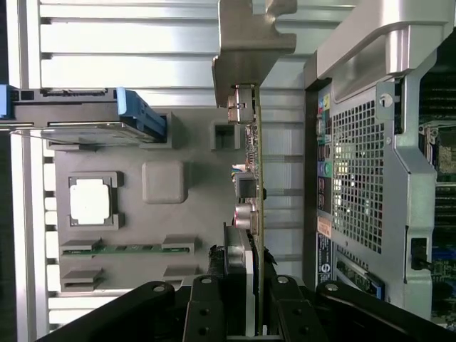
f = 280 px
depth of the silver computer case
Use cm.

The silver computer case is at a depth of 21.0 centimeters.

